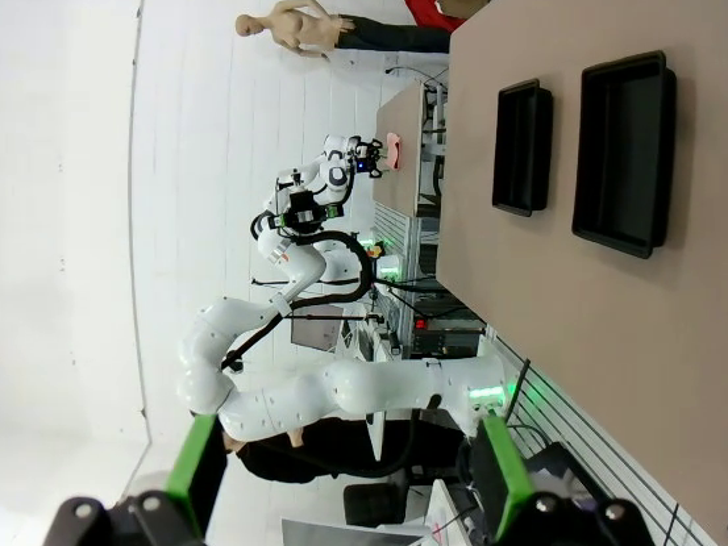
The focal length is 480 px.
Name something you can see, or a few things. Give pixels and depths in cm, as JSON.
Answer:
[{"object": "trays", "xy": [624, 148], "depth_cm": 43.5}]

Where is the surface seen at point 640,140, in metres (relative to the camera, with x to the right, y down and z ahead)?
(0.281, -0.137, 0.408)

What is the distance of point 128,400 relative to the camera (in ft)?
12.008

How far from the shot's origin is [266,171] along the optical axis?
11.402 feet

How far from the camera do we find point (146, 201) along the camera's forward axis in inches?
133.06

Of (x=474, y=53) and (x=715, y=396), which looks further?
(x=474, y=53)

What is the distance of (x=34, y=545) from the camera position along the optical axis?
7.346ft

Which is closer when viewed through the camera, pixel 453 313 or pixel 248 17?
pixel 453 313

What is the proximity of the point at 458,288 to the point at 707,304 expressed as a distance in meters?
0.651

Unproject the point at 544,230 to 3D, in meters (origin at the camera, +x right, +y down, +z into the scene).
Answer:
(0.250, -0.059, 0.619)

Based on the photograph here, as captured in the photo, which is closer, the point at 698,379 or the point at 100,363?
the point at 698,379

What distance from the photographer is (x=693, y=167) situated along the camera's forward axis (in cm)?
33.8

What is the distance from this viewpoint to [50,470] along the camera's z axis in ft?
10.087

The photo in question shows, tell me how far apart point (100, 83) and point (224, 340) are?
10.685 ft

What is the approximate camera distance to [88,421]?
3.644 m

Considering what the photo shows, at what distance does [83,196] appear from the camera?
10.792 ft

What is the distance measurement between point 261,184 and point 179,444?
2391 millimetres

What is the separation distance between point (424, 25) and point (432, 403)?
2.891 metres
